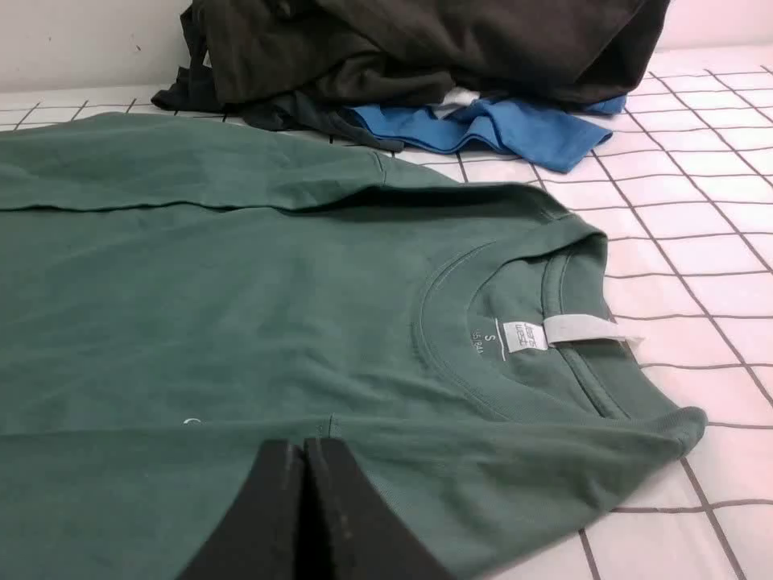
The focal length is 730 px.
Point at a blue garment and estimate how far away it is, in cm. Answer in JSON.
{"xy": [527, 130], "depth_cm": 56.2}
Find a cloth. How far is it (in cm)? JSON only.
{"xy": [358, 51], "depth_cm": 57.2}
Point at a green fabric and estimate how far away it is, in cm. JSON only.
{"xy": [137, 272], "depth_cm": 44.8}
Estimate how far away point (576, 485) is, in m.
0.29
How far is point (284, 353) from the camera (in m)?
0.38
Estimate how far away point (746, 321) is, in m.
0.37
